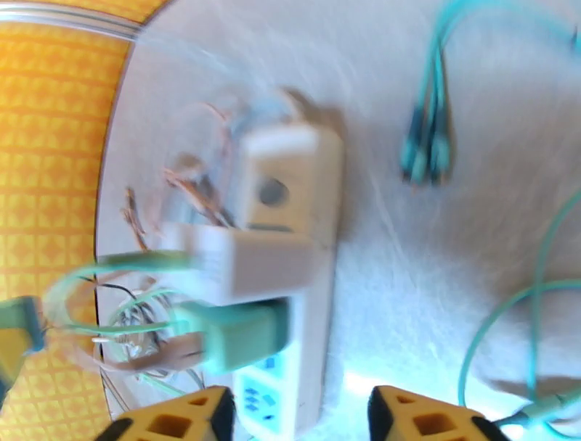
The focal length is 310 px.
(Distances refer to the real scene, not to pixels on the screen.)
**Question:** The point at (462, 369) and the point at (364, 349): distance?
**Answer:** My estimate is 5.5 centimeters.

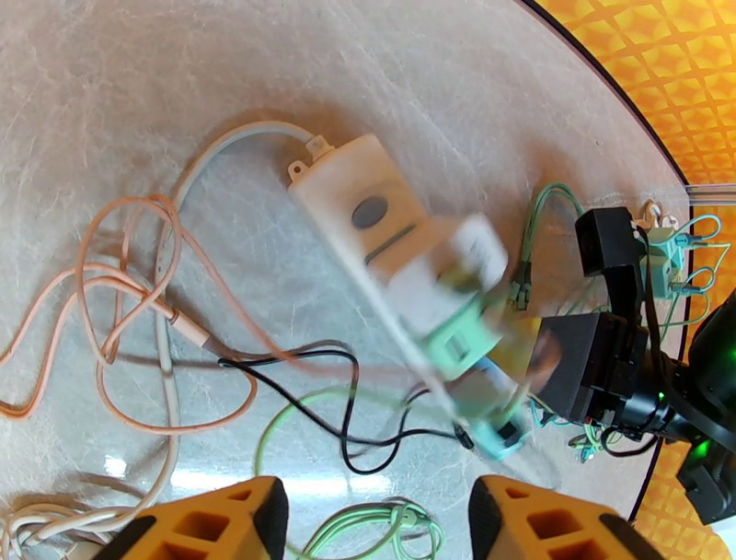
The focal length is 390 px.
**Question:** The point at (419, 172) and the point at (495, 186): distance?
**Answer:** My estimate is 7.1 centimeters.

